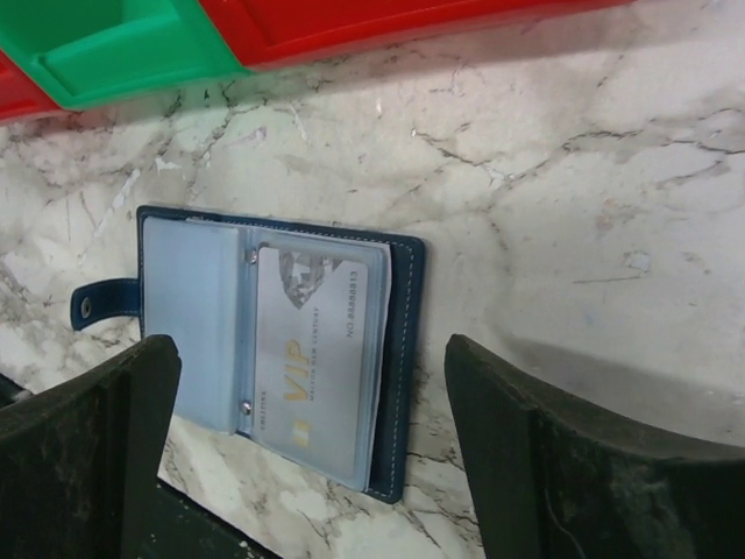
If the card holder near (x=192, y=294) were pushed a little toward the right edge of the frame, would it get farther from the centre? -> no
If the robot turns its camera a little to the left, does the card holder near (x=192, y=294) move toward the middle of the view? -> yes
